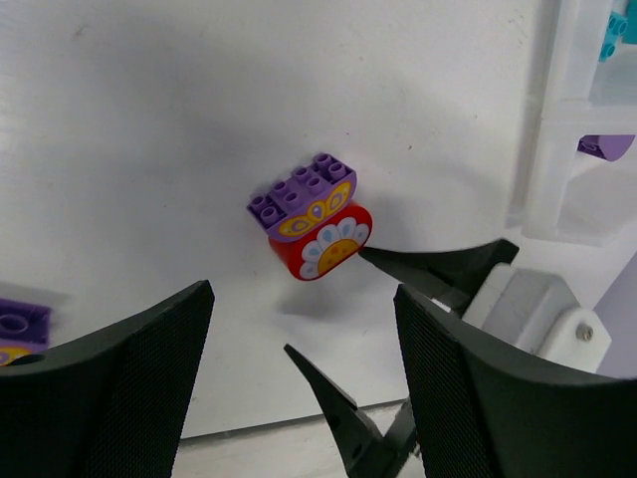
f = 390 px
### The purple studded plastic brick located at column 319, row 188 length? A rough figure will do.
6 centimeters.

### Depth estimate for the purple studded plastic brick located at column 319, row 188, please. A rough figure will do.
23 centimeters.

